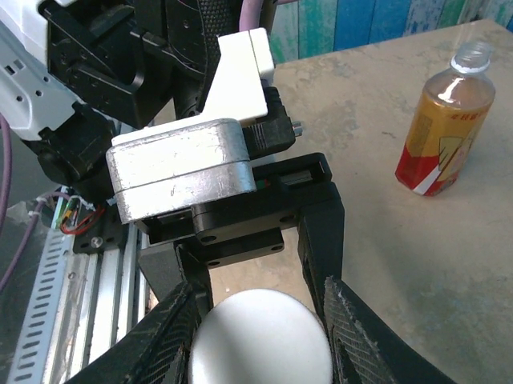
[INFO] required jaw opening for the orange-amber bottle near (457, 98) (cm): 6.6
[INFO] longest side of the orange-amber bottle near (457, 98) (cm): 17.8
[INFO] camera range to the orange-amber bottle near (457, 98) (cm): 29.9
